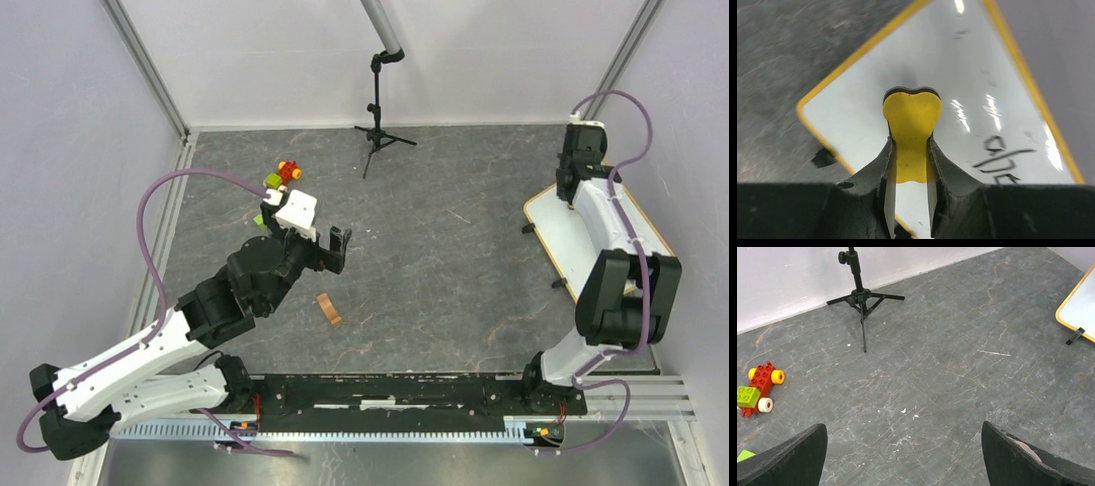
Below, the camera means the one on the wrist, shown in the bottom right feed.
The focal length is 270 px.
Q1. What is the distance that the fingertips are from the green brick at (745,396), in centimeters?
A1. 41.5 cm

